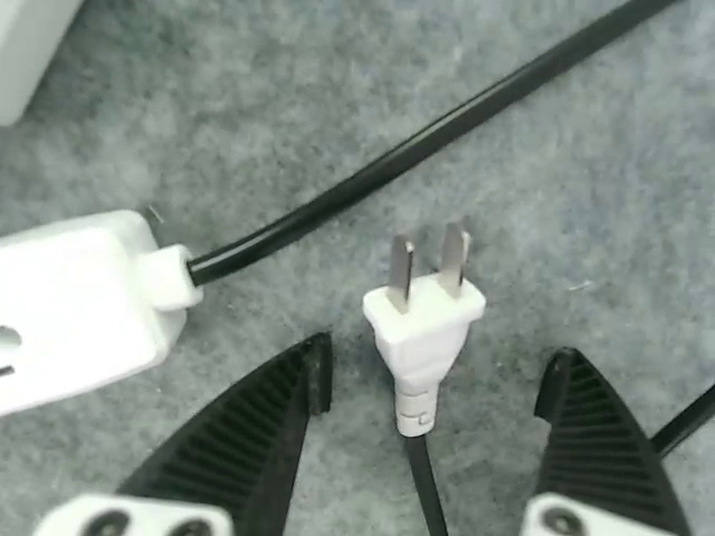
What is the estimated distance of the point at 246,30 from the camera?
0.093 meters

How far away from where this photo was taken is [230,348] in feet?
0.378

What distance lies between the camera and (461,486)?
13.5 centimetres

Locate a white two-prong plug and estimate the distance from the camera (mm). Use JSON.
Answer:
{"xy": [423, 317], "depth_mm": 105}

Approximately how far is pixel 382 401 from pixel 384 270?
3.4 cm

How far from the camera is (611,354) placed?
0.126 meters

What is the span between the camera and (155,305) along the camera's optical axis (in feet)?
0.310

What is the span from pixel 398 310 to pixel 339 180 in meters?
0.030

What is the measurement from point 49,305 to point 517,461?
4.53 inches

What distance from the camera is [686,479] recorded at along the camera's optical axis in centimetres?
14.4

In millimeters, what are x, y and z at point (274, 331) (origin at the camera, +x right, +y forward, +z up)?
(-21, 115, -14)

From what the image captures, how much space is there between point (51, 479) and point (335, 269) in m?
0.087

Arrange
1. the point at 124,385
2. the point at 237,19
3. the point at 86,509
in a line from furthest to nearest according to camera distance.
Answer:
the point at 124,385, the point at 237,19, the point at 86,509

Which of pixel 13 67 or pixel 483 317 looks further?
pixel 483 317

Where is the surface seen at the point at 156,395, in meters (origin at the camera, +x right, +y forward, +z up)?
(-0.049, 0.117, -0.029)

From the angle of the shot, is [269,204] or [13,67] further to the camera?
[269,204]

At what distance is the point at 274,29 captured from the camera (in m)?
0.094

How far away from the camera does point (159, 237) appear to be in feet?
0.346
